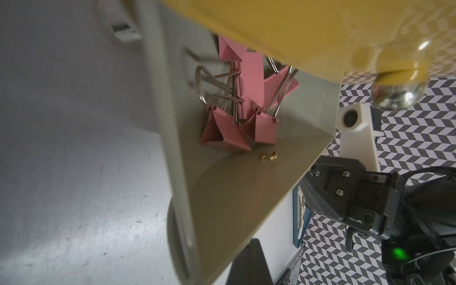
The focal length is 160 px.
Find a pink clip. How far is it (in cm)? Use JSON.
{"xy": [222, 135], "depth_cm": 12.5}
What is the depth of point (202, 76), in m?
0.120
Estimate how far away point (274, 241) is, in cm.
40.2
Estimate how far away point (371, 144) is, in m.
0.196
